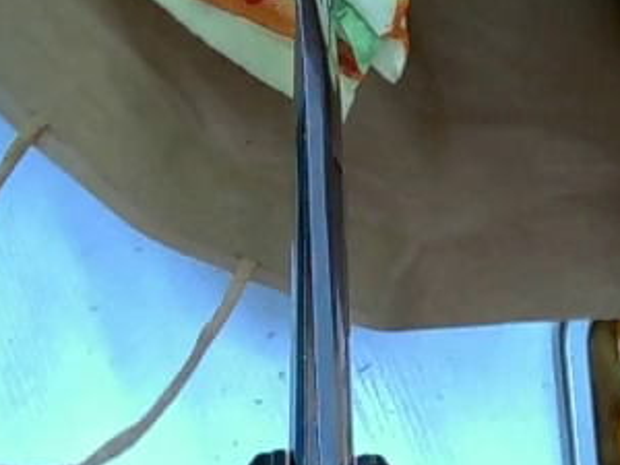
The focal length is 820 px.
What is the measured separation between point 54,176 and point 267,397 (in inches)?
5.25

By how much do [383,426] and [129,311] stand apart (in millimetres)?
124

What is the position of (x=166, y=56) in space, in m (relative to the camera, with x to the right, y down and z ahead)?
(-0.044, -0.053, 0.258)

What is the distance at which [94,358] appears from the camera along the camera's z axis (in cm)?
34.9

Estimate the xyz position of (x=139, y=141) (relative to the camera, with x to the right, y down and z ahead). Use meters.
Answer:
(-0.052, -0.027, 0.252)

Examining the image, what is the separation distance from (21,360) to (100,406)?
3.8cm

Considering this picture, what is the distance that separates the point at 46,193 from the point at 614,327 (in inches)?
10.34

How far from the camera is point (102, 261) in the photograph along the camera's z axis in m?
0.356

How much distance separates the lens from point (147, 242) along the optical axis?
0.360 meters

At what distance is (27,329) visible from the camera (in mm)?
347

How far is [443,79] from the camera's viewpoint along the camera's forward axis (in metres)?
0.346

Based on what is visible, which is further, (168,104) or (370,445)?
(370,445)

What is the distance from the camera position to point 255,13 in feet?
0.709

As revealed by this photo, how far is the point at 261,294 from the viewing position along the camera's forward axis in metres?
0.363

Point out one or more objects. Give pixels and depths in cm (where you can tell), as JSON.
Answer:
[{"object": "paper bag", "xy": [540, 137]}, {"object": "tray", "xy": [577, 447], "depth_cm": 36.6}]

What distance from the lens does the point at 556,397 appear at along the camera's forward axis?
374 millimetres
